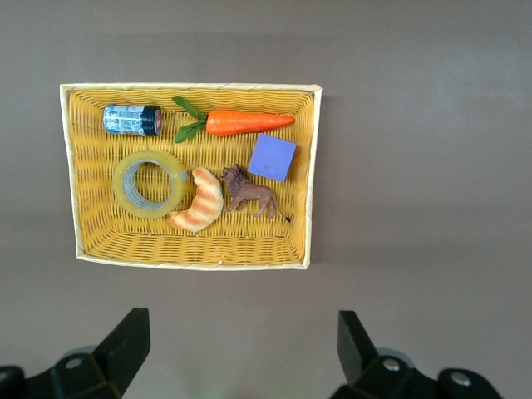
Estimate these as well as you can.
Find the true width of the tape. In cm, please.
11.8 cm
Where along the depth axis is the yellow basket, counting from the camera, in cm?
57.5 cm
Can I get the width of the yellow basket, in cm?
38.4 cm
Measure the straight-line distance from the yellow basket located at 241,241 to the tape located at 128,195. In cm, please.
20.5 cm
